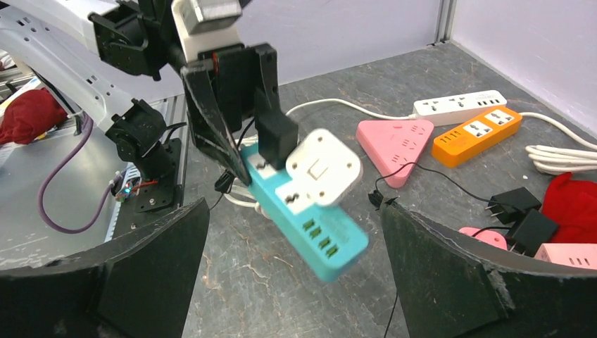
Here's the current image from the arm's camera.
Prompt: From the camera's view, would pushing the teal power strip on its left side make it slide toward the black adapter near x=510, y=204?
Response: Yes.

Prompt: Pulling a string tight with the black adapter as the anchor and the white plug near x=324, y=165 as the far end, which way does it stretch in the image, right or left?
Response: Left.

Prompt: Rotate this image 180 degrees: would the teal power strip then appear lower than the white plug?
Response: No.

